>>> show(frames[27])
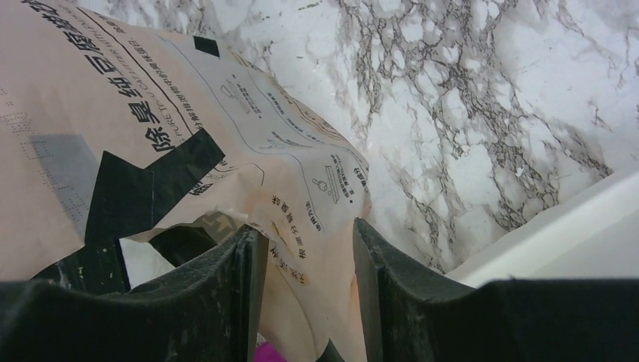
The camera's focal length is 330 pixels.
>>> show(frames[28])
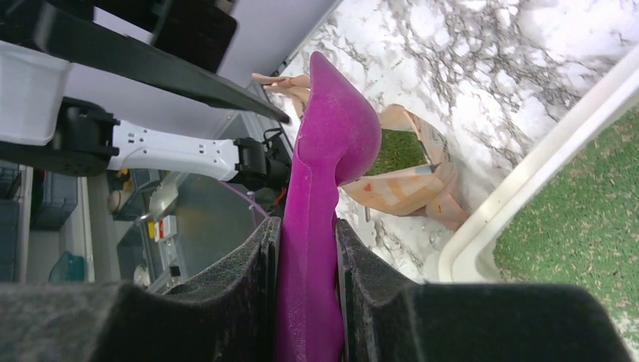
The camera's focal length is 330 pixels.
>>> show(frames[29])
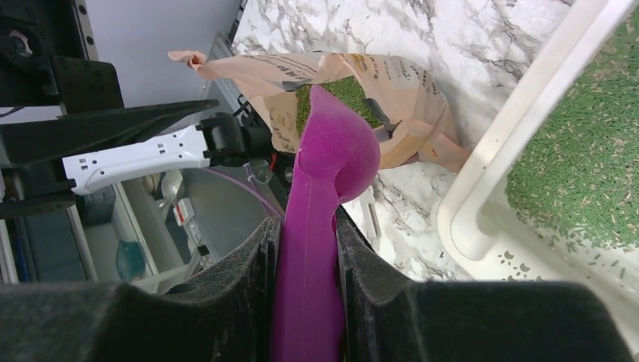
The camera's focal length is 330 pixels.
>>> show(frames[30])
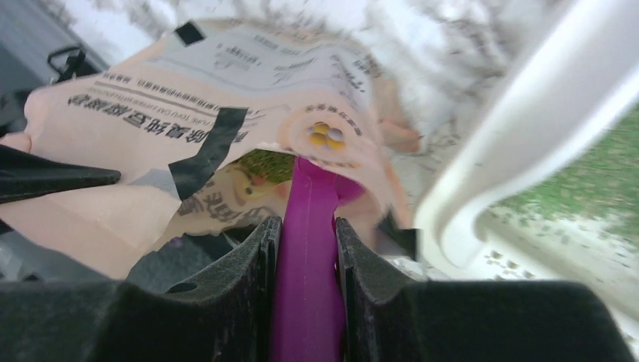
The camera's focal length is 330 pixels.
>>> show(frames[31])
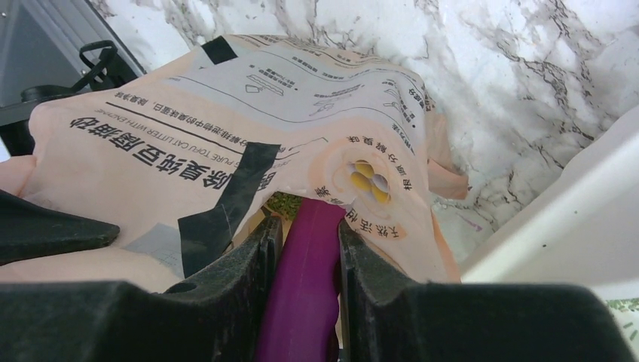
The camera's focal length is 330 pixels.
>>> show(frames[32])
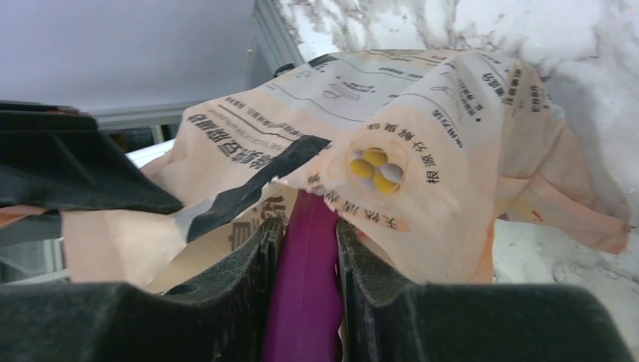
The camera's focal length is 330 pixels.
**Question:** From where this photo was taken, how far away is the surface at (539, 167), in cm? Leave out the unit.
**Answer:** 18.4

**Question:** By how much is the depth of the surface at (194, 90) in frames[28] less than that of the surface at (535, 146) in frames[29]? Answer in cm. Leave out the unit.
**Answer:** 15.7

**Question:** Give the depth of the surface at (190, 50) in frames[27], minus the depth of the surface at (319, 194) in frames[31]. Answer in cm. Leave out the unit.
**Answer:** 4.9

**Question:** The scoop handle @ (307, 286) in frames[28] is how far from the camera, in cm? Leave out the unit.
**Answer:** 10.7

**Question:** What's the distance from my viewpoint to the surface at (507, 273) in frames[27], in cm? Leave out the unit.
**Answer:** 21.5

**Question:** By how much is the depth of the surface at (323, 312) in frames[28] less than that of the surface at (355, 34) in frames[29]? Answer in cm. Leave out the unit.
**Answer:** 37.4

